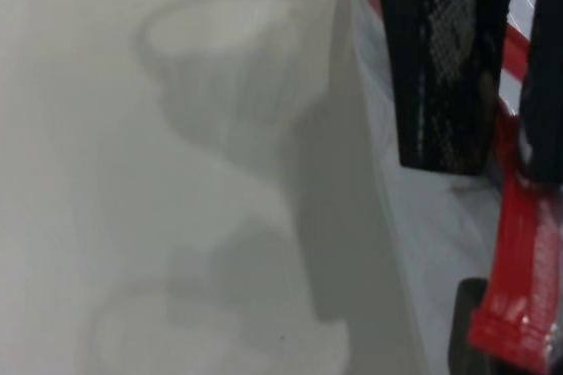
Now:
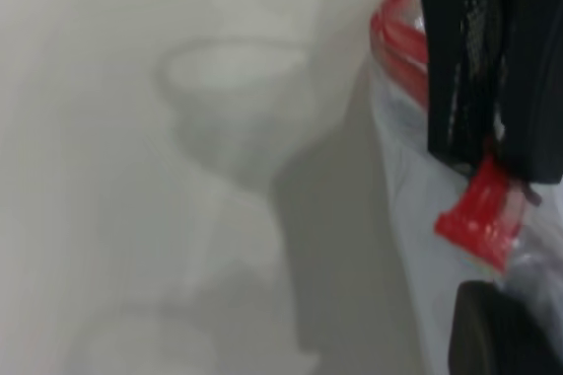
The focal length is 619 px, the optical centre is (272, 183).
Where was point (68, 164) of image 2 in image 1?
[35, 127]
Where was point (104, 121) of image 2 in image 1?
[69, 75]
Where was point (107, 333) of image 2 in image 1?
[96, 303]
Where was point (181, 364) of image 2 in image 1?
[177, 327]
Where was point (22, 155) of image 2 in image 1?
out of view
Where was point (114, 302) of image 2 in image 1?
[100, 269]
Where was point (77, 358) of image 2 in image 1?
[67, 332]
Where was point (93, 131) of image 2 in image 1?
[58, 88]
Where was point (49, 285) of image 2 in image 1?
[29, 258]
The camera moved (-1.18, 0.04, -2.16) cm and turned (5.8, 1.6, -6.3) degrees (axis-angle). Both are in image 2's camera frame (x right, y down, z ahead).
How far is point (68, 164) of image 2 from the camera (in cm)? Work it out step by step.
Match in image 1: (35, 127)
Lens distortion: small
Corrected for the turn = (35, 127) rotated by (-5.8, -1.6, 6.3) degrees = (21, 163)
Parallax in x = 21 - 68 = -47 px
Pixels from centre = 21 - 272 = -251 px
Depth = (focal length * move right - pixels from centre * move ahead) / parallax = (619 * (-1.18) - (-251) * (-2.16)) / (-47) = (-730.42 - 542.16) / (-47) = -1272.58 / (-47) = 27.1 cm
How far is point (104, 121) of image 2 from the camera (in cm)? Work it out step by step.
Match in image 1: (69, 75)
Lens distortion: small
Corrected for the turn = (69, 75) rotated by (-5.8, -1.6, 6.3) degrees = (62, 115)
Parallax in x = 62 - 104 = -42 px
Pixels from centre = 62 - 272 = -210 px
Depth = (focal length * move right - pixels from centre * move ahead) / parallax = (619 * (-1.18) - (-210) * (-2.16)) / (-42) = (-730.42 - 453.6) / (-42) = -1184.02 / (-42) = 28.2 cm
